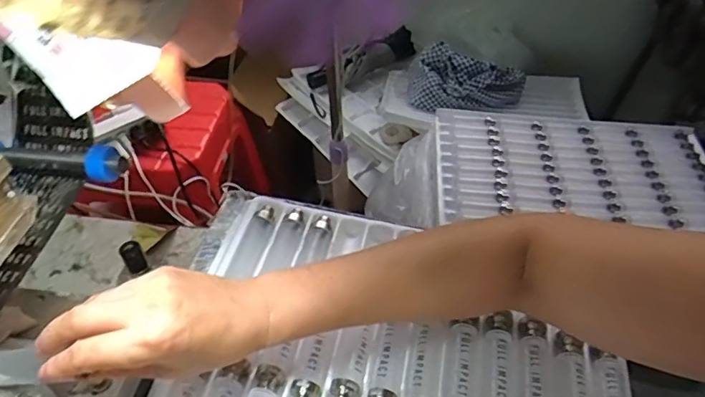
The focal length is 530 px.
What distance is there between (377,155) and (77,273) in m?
0.672

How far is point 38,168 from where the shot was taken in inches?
15.03

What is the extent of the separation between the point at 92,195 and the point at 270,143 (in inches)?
18.15

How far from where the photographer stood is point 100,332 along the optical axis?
0.293m

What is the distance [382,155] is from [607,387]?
0.783 metres

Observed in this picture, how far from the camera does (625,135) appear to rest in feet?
2.999

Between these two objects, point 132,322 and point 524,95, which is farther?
point 524,95

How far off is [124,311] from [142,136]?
0.724m

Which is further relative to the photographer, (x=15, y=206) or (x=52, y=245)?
(x=52, y=245)

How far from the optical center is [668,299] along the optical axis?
0.282 meters

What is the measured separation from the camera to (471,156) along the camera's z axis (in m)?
0.879

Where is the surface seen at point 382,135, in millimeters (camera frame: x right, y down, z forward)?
(65, -138, 1143)

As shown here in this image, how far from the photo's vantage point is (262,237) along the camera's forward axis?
1.559 feet

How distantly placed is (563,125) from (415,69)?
0.354 m

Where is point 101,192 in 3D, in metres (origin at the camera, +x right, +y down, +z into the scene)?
(-0.424, -0.010, 0.889)

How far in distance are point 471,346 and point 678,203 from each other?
0.586 metres

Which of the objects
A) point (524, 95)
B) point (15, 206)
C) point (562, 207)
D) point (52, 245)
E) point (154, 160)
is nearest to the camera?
point (15, 206)

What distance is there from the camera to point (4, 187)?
0.322 metres

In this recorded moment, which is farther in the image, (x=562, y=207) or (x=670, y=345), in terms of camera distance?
(x=562, y=207)

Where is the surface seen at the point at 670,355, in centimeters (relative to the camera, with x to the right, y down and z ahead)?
(17.8, 8.7, 29.4)

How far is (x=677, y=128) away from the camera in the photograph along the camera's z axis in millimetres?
905

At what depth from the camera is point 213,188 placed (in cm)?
100.4

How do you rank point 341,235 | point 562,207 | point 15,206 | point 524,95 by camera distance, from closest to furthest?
point 15,206
point 341,235
point 562,207
point 524,95
